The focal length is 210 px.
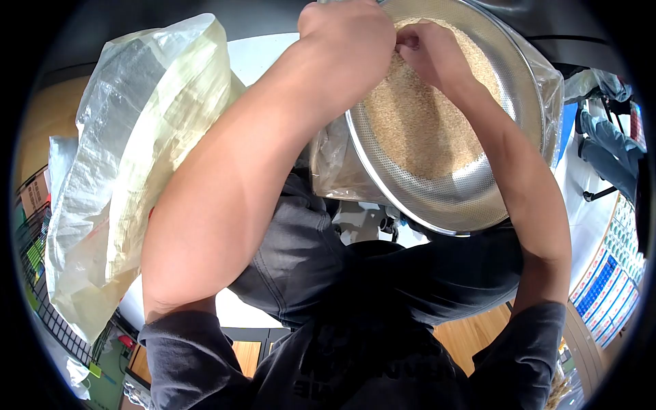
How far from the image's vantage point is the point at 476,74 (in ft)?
0.816

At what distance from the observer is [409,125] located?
11.26 inches

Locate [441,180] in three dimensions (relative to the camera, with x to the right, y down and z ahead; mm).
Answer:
(185, -43, 319)

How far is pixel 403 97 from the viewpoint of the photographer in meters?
0.270

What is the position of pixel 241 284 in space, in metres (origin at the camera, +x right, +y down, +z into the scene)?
(-0.108, 0.094, 0.219)

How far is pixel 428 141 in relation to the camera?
0.295 m

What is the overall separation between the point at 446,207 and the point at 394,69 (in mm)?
235

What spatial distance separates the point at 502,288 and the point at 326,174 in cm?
32.0

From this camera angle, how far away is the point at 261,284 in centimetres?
22.4

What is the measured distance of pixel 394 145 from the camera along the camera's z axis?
0.298 metres

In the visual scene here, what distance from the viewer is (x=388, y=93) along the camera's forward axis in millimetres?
269

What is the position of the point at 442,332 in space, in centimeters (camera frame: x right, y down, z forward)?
(53.2, 61.4, 77.3)

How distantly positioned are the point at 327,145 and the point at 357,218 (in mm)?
451

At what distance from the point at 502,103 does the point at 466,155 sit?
15.2 cm

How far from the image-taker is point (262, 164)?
0.365 ft

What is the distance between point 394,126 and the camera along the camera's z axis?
287 millimetres
